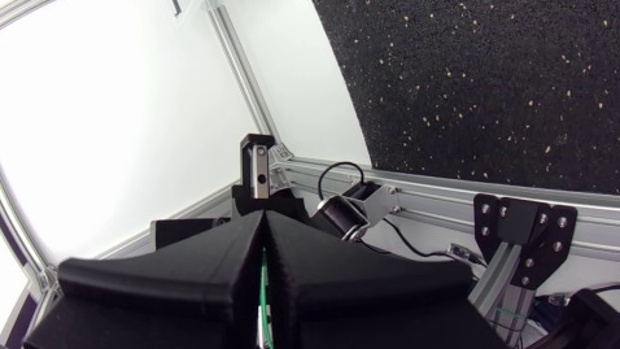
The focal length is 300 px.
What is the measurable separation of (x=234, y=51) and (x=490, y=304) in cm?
77.7

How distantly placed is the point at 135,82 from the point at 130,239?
41.5 cm

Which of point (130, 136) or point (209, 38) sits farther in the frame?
point (209, 38)

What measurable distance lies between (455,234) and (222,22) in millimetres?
747

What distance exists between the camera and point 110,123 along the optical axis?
60.5 cm

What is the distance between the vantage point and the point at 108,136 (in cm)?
60.5

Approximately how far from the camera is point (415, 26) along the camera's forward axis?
0.330 m

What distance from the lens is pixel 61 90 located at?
1.675 feet

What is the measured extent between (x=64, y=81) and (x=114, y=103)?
0.155m

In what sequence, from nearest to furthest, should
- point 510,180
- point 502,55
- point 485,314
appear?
point 485,314 → point 502,55 → point 510,180

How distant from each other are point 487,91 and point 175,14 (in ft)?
2.033

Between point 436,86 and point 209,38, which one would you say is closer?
point 436,86

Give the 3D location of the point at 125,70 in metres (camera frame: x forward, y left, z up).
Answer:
(0.602, 0.462, 0.255)

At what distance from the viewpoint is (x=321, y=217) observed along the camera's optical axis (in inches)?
18.76

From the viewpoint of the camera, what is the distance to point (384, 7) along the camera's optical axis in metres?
0.347

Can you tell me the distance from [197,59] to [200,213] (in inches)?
16.48

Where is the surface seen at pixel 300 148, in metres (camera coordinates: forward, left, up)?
(0.774, 0.025, 0.068)

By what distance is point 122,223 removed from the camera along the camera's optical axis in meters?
0.655

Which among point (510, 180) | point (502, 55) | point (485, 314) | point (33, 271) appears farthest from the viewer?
point (33, 271)

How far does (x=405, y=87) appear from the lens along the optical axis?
0.402 metres

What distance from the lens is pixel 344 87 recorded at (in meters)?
0.523

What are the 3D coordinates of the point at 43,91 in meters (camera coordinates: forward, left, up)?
(0.481, 0.649, 0.186)

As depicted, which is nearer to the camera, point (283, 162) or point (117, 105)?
point (117, 105)
